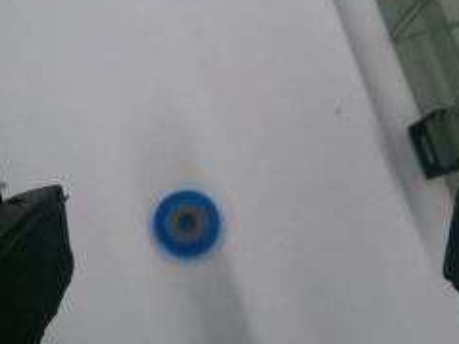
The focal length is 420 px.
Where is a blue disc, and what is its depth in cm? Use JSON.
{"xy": [187, 218], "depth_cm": 18.6}
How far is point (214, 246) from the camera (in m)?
0.187
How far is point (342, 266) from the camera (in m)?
0.188
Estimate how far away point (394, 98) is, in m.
0.203
